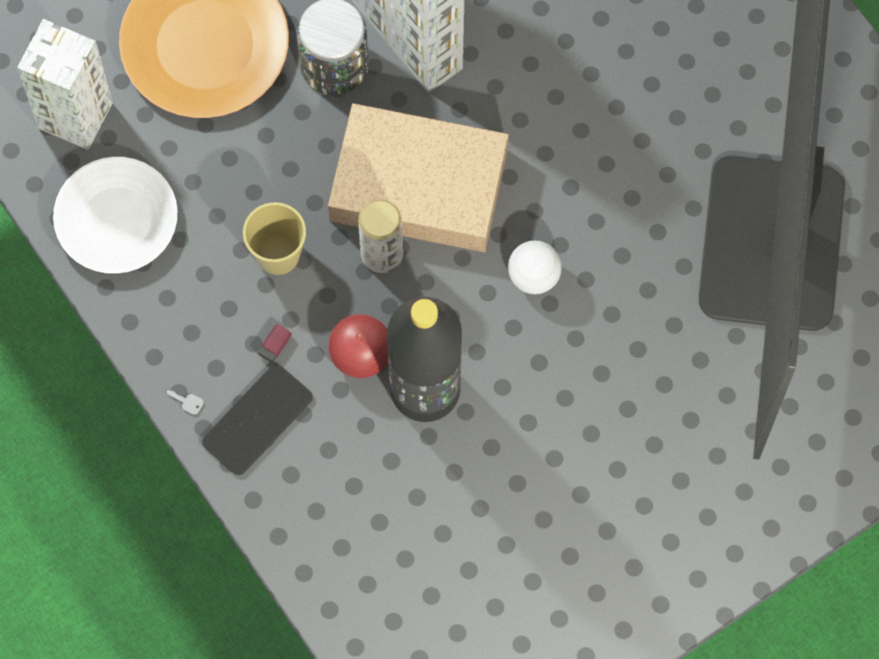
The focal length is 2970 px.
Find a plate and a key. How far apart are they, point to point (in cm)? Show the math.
Plate: pixel (115, 214), depth ≈ 377.7 cm
Key: pixel (188, 402), depth ≈ 370.2 cm
Offset across the image ≈ 25.7 cm
Depth offset = 377.7 - 370.2 = 7.5 cm
Straight-line distance = √(offset across the image² + depth offset²) = √(25.7² + 7.5²) = 26.8 cm
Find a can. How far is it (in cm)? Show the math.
Position in the image: (380, 236)
Edge pixels: (360, 235), (402, 235)
Span in pixels = 402 - 360 = 42 px
Real span ≈ 5.2 cm
Distance from the camera = focal length · real span / span in pixels = 2970 · 5.2 / 42 = 367.7 cm
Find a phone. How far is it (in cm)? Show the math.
Position in the image: (257, 420)
Edge pixels: (219, 460), (295, 379)
Span in pixels = √((295 - 219)² + (460 - 379)²) = 111 px
Real span ≈ 14.0 cm
Distance from the camera = focal length · real span / span in pixels = 2970 · 14.0 / 111 = 374.6 cm
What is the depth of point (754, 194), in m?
3.78
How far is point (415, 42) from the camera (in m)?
3.73
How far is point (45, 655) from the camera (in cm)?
425.7
